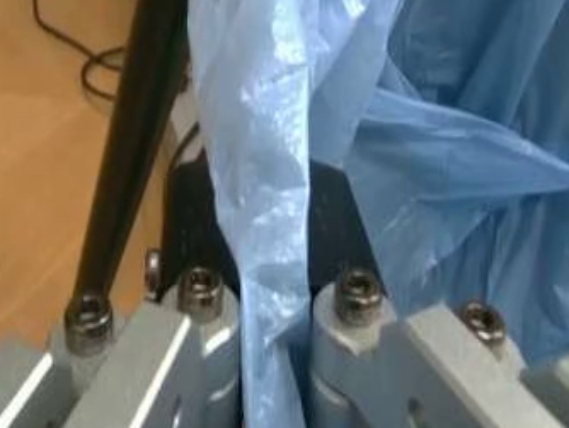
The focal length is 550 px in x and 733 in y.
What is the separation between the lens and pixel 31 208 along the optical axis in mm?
674

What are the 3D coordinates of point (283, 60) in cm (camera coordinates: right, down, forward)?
(0.0, -2.2, 10.3)

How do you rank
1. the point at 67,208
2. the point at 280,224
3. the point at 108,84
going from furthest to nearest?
the point at 108,84, the point at 67,208, the point at 280,224

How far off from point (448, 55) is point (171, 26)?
0.20m

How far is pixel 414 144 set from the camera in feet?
0.61

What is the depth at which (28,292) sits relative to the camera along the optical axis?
0.62m

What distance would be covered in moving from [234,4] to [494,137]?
110 millimetres

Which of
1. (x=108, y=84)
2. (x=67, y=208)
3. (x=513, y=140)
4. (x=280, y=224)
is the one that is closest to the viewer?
(x=280, y=224)

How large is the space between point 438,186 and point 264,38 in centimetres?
11.0

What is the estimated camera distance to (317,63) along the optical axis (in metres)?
0.12

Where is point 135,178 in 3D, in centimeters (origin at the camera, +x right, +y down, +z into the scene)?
(-11.0, -2.0, 39.8)

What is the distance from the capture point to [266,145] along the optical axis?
0.10 metres

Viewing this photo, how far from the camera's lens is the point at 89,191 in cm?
72.5

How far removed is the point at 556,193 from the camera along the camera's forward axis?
0.20 metres

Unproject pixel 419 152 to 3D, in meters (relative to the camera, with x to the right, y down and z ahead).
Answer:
(0.044, -0.016, 0.188)

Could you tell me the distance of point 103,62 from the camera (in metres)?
0.85

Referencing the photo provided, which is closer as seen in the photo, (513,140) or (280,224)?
(280,224)

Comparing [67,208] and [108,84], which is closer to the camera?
[67,208]

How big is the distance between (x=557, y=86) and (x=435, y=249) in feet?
0.18

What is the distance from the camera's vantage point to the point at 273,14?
0.338 feet

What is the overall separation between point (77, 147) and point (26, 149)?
7.1 centimetres

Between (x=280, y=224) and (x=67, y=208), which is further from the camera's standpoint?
(x=67, y=208)

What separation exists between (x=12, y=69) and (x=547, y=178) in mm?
780
